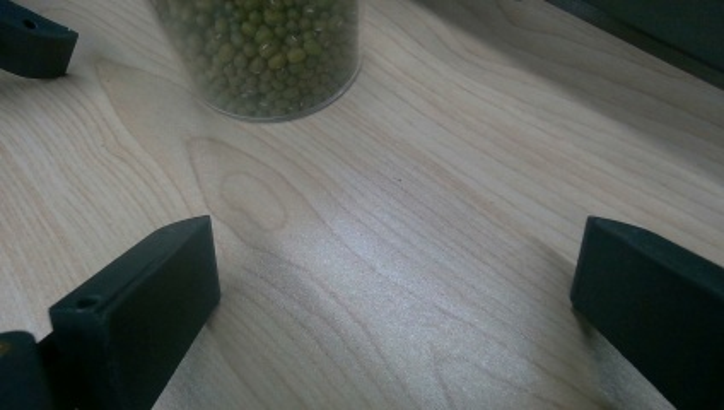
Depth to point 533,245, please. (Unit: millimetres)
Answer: Around 101 mm
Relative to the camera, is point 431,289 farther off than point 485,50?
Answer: No
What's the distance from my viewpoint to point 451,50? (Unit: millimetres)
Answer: Around 137 mm
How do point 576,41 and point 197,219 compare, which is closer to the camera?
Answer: Point 197,219
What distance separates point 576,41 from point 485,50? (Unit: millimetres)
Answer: Around 35 mm
